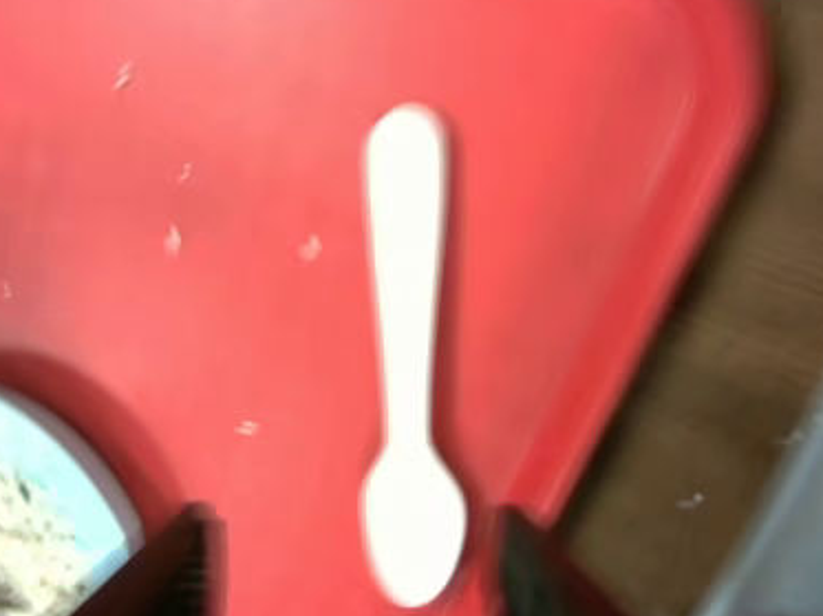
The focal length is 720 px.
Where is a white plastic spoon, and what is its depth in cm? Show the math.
Position in the image: (413, 504)
Opposite edges: (414, 104), (414, 606)
Apparent span = 606 - 104 = 502 px
Actual span: about 16.9 cm
Depth = focal length * actual span / apparent span = 720 * 16.9 / 502 = 24.2 cm
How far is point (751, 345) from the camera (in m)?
0.199
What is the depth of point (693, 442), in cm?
20.9
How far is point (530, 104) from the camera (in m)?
0.205
